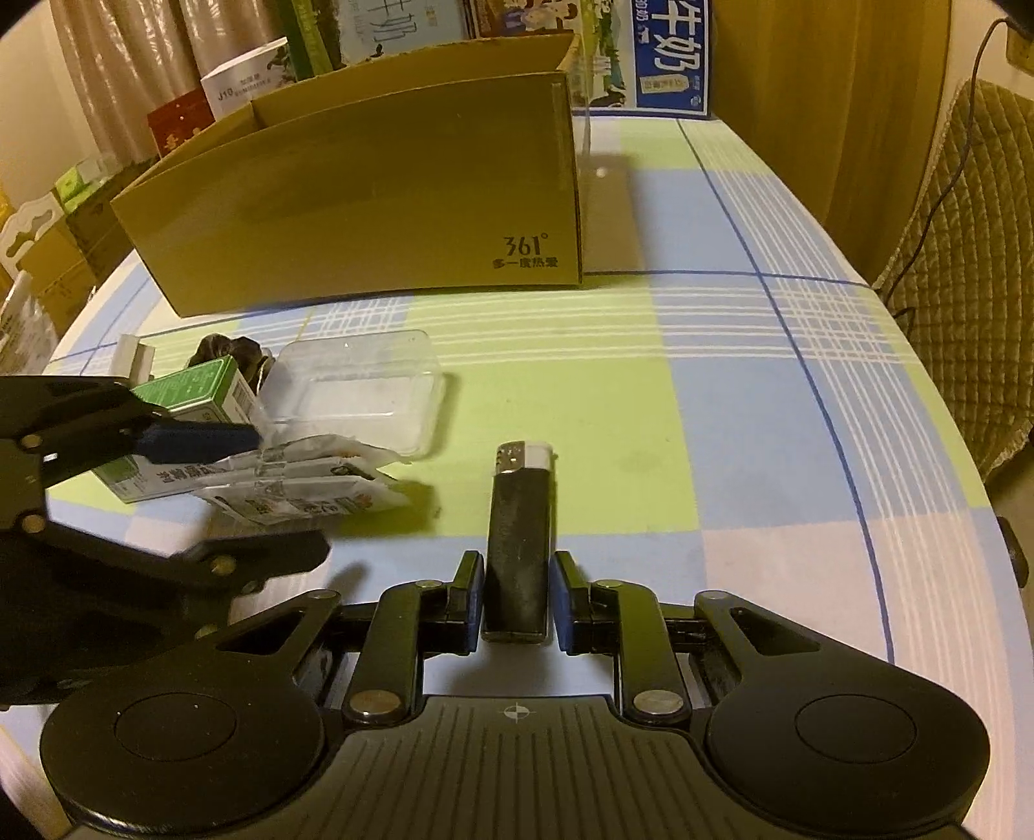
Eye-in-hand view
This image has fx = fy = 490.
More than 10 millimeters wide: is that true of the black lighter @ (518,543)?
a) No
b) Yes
b
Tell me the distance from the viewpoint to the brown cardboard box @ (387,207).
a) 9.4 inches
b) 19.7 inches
a
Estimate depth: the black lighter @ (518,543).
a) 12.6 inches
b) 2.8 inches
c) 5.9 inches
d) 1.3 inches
c
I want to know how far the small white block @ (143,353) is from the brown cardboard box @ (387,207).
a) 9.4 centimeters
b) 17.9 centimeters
b
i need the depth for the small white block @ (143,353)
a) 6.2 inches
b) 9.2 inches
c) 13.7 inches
b
